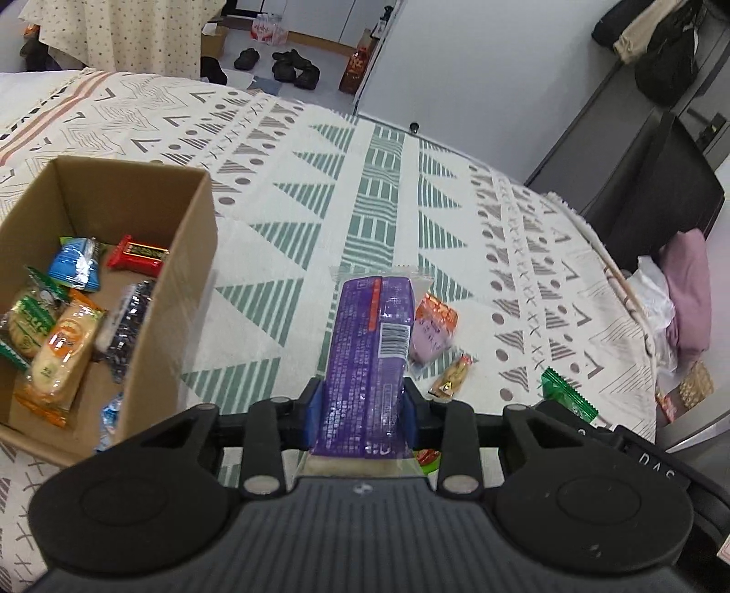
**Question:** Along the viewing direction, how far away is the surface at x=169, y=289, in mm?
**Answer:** Close to 157 mm.

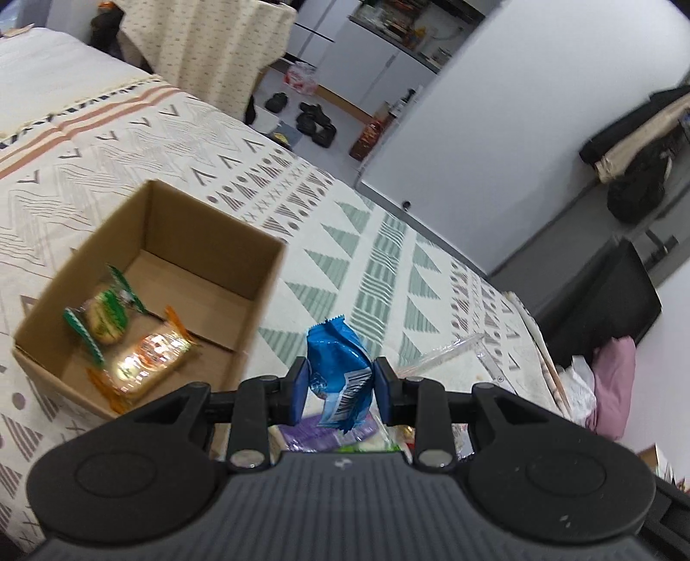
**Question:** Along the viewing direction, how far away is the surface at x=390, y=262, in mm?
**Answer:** Close to 545 mm.

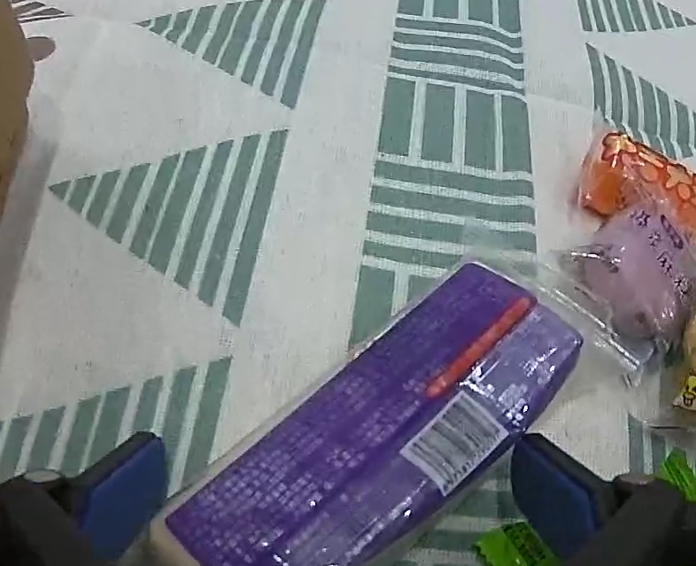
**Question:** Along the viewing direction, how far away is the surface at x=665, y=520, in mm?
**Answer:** Close to 81 mm.

